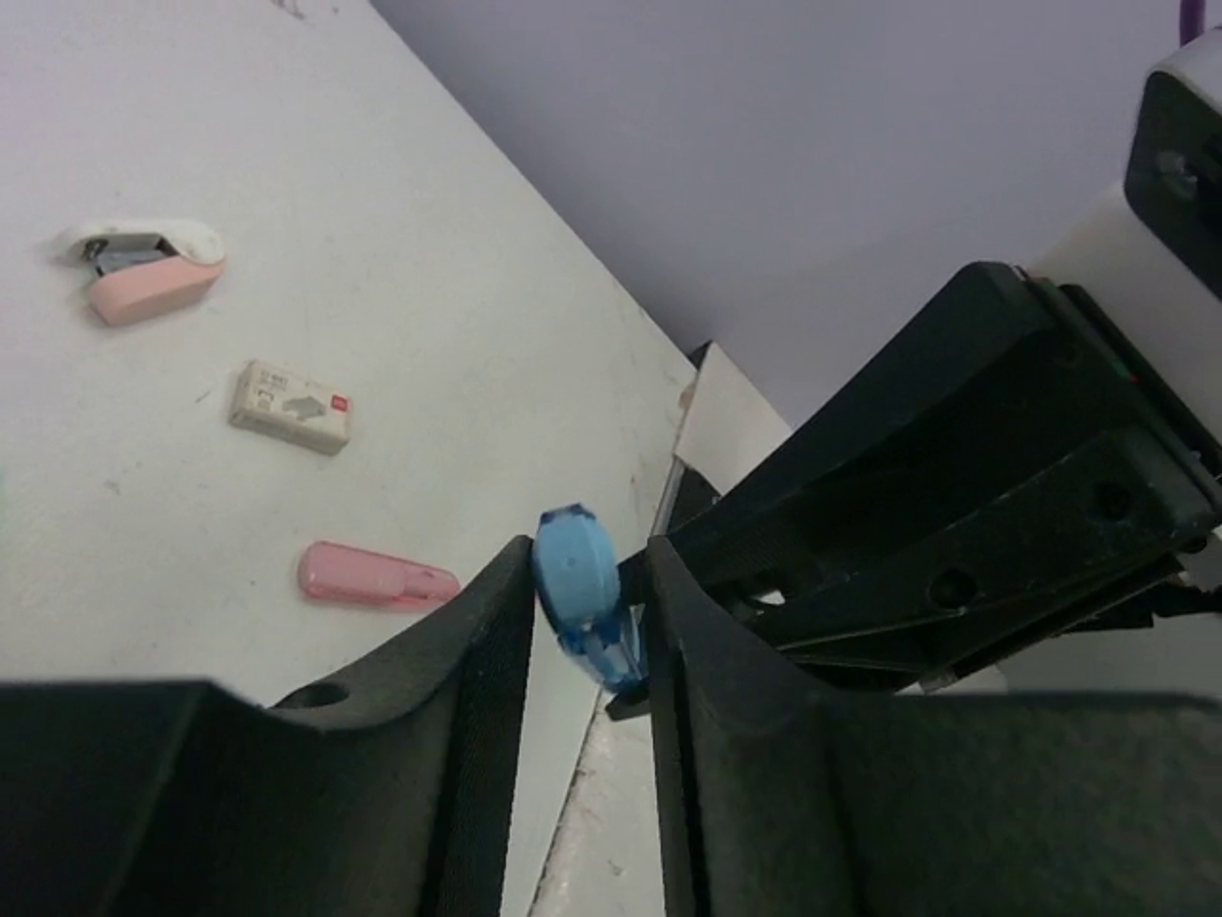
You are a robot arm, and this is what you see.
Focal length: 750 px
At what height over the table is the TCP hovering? 226 mm
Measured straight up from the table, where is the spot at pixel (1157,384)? 325 mm
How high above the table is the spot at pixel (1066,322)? 317 mm
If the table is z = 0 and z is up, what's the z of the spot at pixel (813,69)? 236 mm
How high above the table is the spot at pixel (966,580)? 280 mm
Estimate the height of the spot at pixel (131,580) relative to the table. 0 mm
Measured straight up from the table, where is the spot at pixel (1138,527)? 312 mm
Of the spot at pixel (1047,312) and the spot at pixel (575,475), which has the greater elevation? the spot at pixel (1047,312)
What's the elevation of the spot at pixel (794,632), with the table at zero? 246 mm
